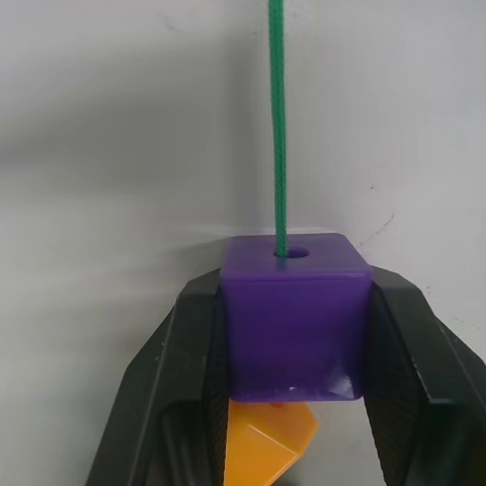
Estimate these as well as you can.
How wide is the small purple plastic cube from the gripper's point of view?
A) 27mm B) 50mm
A)
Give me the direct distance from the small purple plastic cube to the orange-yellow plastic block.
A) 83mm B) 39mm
B)
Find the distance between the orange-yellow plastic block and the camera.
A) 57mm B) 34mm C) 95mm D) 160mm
C)
